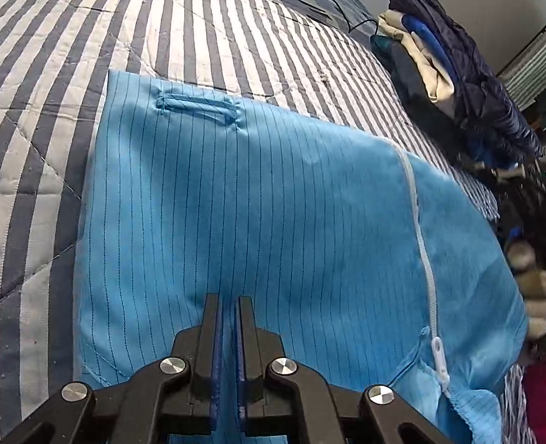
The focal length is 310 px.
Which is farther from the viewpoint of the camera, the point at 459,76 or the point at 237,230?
the point at 459,76

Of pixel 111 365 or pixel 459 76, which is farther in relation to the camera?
pixel 459 76

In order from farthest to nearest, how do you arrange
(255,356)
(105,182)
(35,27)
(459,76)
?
(459,76) → (35,27) → (105,182) → (255,356)

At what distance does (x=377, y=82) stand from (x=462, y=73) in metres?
0.13

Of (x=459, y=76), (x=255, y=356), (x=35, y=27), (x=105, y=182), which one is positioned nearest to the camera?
(x=255, y=356)

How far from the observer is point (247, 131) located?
0.482 ft

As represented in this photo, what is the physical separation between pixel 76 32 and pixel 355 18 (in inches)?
31.23

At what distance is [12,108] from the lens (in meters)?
0.12

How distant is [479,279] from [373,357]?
11.6 centimetres

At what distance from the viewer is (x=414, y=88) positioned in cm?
39.9

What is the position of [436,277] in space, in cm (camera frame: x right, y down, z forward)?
(10.8, 3.5, 18.4)

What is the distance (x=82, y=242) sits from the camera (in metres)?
0.10

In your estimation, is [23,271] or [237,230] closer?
[23,271]

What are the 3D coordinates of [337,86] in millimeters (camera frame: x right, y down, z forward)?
(74, -147, 319)

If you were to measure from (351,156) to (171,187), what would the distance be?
10.2 centimetres

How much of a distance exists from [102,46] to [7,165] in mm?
118

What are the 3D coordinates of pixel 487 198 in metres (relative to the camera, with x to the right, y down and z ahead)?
(0.385, -0.043, 0.464)

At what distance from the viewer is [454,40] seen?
0.35 metres

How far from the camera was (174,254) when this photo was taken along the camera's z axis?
122 mm

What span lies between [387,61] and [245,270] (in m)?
0.50

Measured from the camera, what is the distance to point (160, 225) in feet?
0.40

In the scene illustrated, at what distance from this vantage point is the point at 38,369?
0.265 feet

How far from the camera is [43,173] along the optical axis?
0.11m
